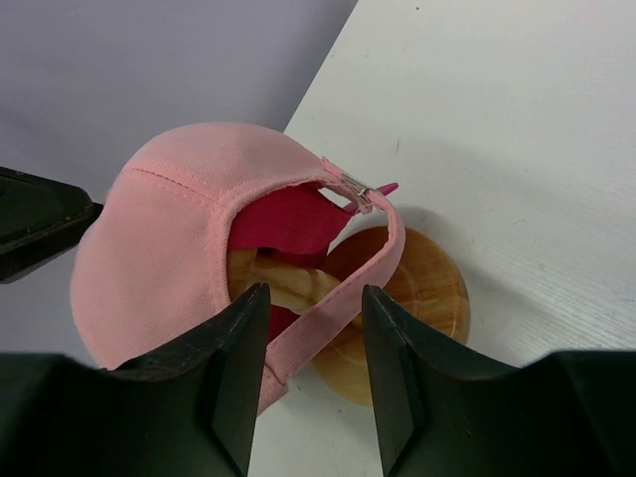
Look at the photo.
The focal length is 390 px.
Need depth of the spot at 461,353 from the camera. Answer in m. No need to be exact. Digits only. 0.08
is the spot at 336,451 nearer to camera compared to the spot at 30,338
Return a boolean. true
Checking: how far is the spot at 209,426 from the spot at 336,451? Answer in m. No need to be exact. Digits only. 0.31
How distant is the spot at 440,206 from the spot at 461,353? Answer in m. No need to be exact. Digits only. 0.28
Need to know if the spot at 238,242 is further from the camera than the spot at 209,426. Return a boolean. true
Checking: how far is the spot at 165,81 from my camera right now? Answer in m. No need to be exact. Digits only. 0.47
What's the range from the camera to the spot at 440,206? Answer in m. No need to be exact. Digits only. 0.34
